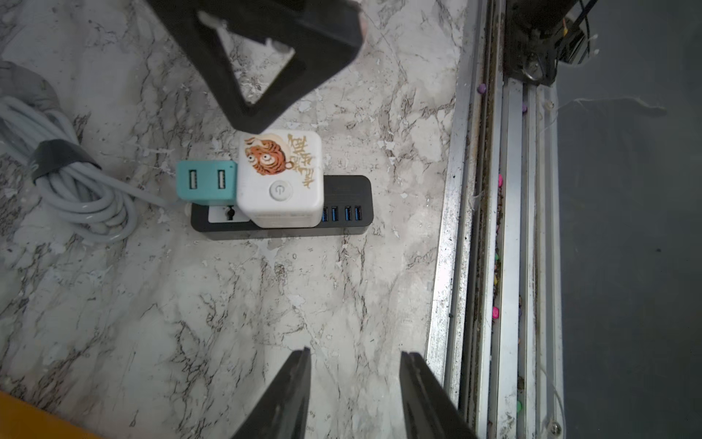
How far does the camera sit from the surface at (543, 424) in centimetres? Answer in JSON. Answer: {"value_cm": 23.3}
Depth reading at the surface at (149, 20) in centimetres? Answer in JSON. Answer: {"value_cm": 28.0}
Is the gap between the camera and the surface at (351, 43) smaller than 15 centimetres? Answer in JSON. Answer: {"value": true}
In this picture, how far from the camera is the surface at (324, 108) in centimetres? Answer in JSON. Answer: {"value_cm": 28.8}
